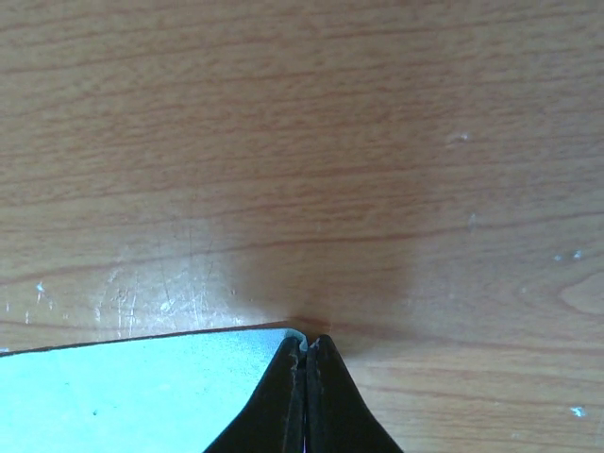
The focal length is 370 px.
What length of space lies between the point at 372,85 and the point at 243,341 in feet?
0.224

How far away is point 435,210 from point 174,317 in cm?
6.9

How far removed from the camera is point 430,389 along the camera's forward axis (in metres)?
0.098

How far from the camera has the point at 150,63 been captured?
7.3 cm

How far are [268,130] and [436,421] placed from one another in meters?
0.091

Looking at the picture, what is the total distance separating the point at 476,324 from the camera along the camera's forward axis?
9.0 centimetres

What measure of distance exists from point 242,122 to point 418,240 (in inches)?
1.83

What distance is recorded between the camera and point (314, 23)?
69 mm

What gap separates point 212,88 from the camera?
7.4 cm

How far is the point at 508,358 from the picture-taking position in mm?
94

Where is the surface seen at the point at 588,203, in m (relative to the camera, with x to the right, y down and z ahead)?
(0.061, -0.005, 0.078)

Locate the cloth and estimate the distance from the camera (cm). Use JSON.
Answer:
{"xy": [142, 396], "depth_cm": 10.5}

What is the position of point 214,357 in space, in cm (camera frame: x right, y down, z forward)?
(-2.3, 3.5, 9.8)

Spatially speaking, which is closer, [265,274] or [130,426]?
[265,274]

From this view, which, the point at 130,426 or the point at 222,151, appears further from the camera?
the point at 130,426

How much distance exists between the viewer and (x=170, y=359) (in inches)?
3.90

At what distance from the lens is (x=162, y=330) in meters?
0.096

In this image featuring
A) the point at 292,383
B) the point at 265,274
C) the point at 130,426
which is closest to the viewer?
the point at 292,383
